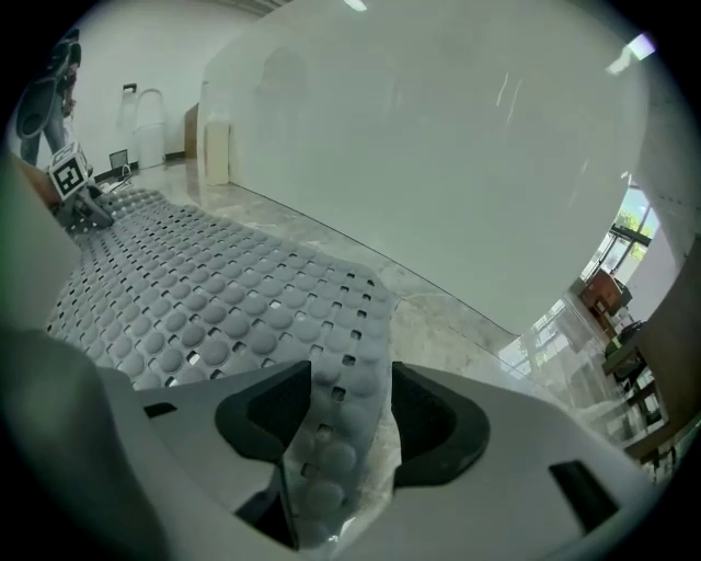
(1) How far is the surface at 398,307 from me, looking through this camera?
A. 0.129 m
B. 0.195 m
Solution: B
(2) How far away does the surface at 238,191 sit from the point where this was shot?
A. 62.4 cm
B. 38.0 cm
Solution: B
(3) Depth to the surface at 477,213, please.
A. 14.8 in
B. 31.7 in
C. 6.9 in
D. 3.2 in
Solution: C
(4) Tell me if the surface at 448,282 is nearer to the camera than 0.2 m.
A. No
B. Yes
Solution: A
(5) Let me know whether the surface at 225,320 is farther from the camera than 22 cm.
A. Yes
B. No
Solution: B
